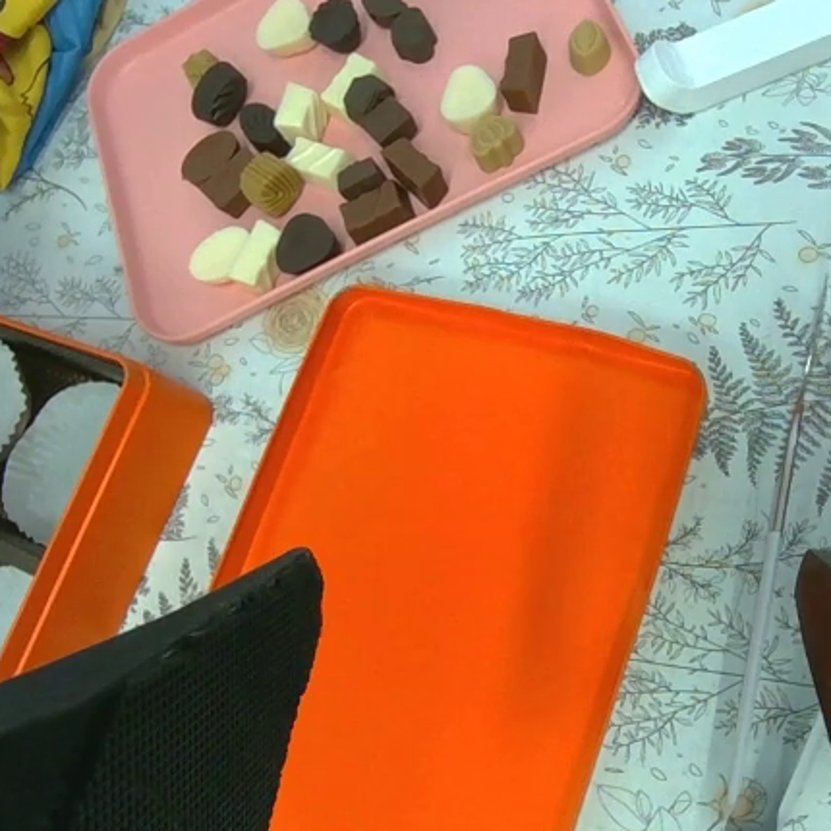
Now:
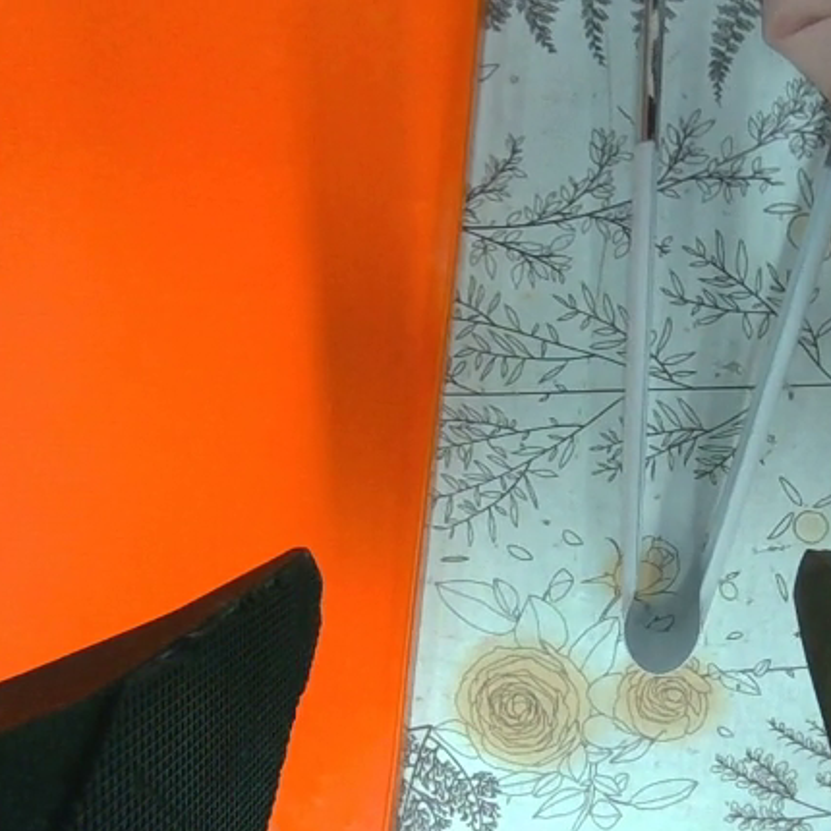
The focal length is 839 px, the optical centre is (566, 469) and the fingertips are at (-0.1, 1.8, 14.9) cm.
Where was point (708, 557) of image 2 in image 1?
[786, 796]
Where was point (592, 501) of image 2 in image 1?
[712, 746]
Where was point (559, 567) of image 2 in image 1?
[683, 789]
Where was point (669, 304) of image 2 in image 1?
[778, 627]
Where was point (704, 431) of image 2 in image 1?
[792, 712]
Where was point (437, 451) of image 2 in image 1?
[617, 693]
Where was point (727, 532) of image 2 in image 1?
[798, 779]
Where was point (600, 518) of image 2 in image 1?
[716, 759]
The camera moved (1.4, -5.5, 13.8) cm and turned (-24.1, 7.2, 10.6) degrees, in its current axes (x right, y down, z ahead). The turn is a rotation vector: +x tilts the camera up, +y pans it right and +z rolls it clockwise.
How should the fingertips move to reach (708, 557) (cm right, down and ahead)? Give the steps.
Match in image 1: (786, 796)
Lens distortion: small
Corrected for the turn = (786, 796) rotated by (24.1, -7.2, -10.6) degrees = (686, 394)
Shift in y = 394 - 557 = -163 px
Pixels from centre = 394 - 469 = -75 px
Depth = (focal length * move down - pixels from centre * move ahead) / shift = (839 * (-5.5) - (-75) * 13.8) / (-163) = (-4614.5 - (-1035)) / (-163) = -3579.5 / (-163) = 22.0 cm
Right of the camera = (x - centre x) * depth / focal length = (708 - 566) * 22.0 / 839 = 3.7 cm
Down from the camera = (y - centre y) * depth / focal length = (557 - 469) * 22.0 / 839 = 2.3 cm
From the fingertips = (right, down, depth) - fingertips = (3.7, 2.3, 22.0) - (-0.1, 1.8, 14.9) = (3.8, 0.5, 7.1) cm
Between the fingers? no
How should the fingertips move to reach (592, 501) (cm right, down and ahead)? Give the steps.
Match in image 1: (712, 746)
Lens distortion: small
Corrected for the turn = (712, 746) rotated by (24.1, -7.2, -10.6) degrees = (614, 363)
Shift in y = 363 - 501 = -138 px
Pixels from centre = 363 - 469 = -106 px
Depth = (focal length * move down - pixels from centre * move ahead) / shift = (839 * (-5.5) - (-106) * 13.8) / (-138) = (-4614.5 - (-1462.8)) / (-138) = -3151.7 / (-138) = 22.8 cm
Right of the camera = (x - centre x) * depth / focal length = (592 - 566) * 22.8 / 839 = 0.7 cm
Down from the camera = (y - centre y) * depth / focal length = (501 - 469) * 22.8 / 839 = 0.9 cm
From the fingertips = (right, down, depth) - fingertips = (0.7, 0.9, 22.8) - (-0.1, 1.8, 14.9) = (0.8, -0.9, 7.9) cm
Between the fingers? no
